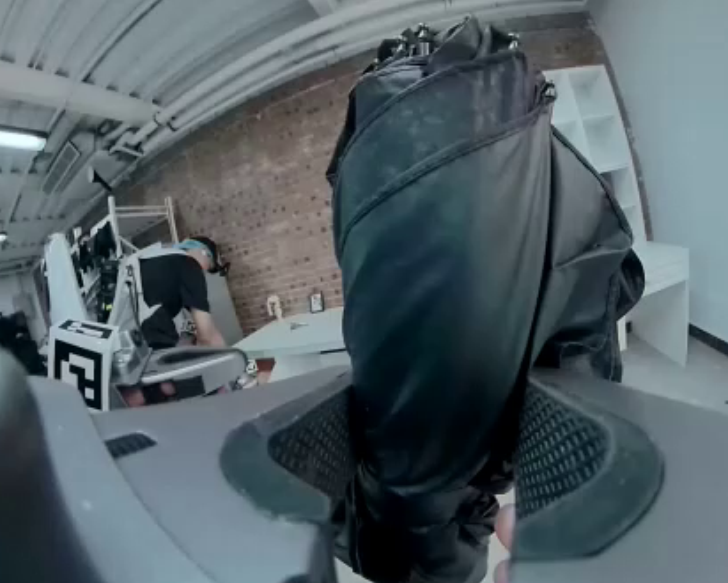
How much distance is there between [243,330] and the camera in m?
2.482

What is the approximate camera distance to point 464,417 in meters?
0.089

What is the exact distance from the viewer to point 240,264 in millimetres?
2315

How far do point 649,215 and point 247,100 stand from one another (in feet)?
10.588

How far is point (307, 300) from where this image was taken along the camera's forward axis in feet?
7.185

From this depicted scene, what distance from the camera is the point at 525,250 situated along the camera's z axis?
7.3 centimetres

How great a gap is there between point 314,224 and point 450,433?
6.622 ft

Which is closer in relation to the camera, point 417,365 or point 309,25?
point 417,365

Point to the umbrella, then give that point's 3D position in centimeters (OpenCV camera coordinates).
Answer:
[450, 250], at (2.5, -1.2, 7.5)

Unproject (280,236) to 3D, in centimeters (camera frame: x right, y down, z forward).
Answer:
(-66.0, -41.0, 211.3)

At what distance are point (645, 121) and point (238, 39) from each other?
9.890 ft

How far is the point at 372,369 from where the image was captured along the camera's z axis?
96 mm

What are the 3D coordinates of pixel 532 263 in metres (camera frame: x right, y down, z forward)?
(0.053, -0.008, 0.074)

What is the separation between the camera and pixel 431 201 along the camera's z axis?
74 mm

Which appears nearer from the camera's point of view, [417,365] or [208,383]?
[417,365]

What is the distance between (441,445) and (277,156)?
225.3cm

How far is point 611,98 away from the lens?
860 mm

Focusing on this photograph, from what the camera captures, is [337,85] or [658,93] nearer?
[658,93]
